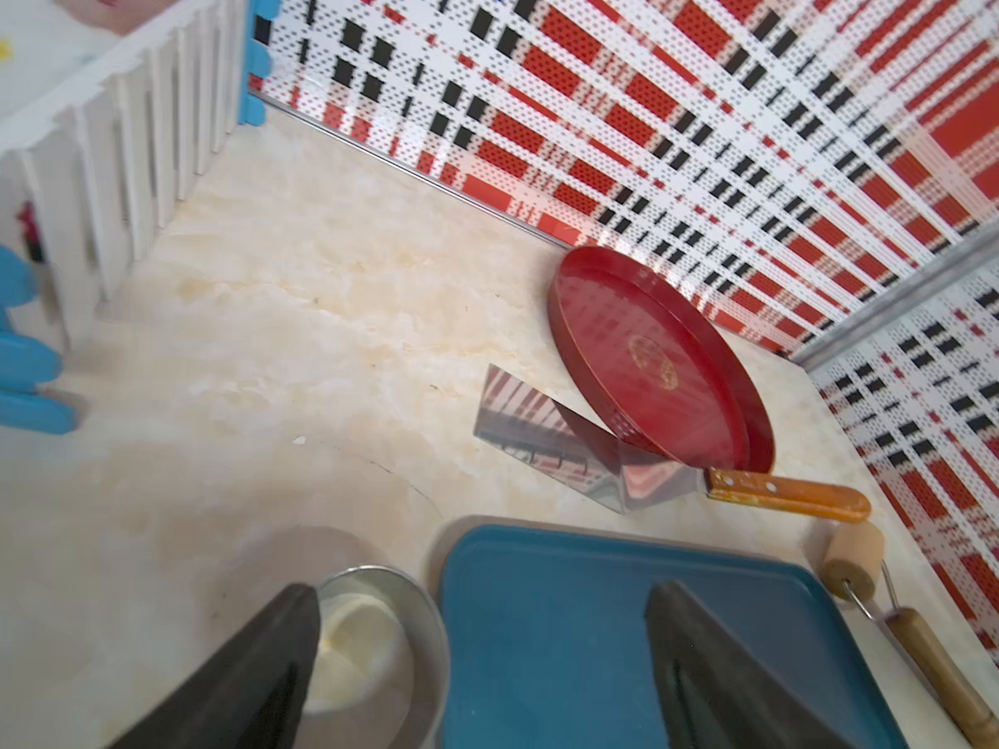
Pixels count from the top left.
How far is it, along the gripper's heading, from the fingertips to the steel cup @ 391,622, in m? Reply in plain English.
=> The approach-axis offset between the TCP and the steel cup @ 391,622 is 0.066 m.
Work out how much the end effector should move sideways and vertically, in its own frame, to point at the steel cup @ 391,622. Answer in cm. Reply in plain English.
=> To center the steel cup @ 391,622 on the tool axis, the gripper moves 4.2 cm left and 10.4 cm down.
